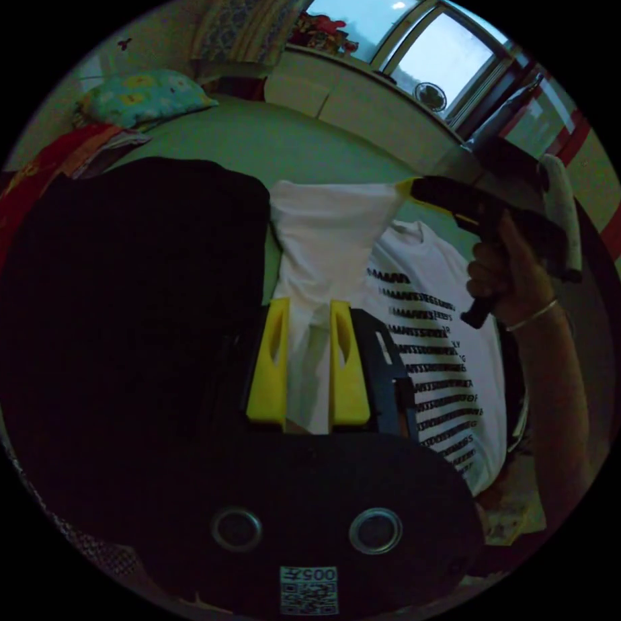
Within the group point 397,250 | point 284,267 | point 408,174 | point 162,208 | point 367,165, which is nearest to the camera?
point 162,208

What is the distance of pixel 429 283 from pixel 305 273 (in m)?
0.355

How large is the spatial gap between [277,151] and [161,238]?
1.857 feet

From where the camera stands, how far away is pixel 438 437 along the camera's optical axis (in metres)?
0.268

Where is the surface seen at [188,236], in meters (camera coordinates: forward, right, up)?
(0.167, -0.129, 0.079)

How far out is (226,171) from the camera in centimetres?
20.7

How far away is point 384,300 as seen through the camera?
0.335m

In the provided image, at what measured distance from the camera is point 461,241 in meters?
0.803

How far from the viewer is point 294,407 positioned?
20.5 centimetres

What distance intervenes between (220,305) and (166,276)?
0.062 m

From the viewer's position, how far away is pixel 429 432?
26.7 cm

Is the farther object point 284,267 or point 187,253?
point 284,267

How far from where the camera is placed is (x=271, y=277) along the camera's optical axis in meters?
0.255

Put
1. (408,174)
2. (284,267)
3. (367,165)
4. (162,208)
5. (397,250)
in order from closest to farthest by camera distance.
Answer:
(162,208) < (284,267) < (397,250) < (367,165) < (408,174)

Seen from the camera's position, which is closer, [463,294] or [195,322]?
[195,322]

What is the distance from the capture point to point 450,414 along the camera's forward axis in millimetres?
299

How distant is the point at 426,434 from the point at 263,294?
371 millimetres

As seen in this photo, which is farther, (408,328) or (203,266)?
(408,328)

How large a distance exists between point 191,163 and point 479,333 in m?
0.767

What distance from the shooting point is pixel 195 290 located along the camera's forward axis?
164mm

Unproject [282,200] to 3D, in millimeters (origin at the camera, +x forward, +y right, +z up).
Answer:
(299, -49, 193)

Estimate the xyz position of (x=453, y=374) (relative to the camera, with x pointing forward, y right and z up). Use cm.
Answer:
(32.5, 31.1, -13.6)

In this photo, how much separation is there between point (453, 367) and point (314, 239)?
1.263 feet
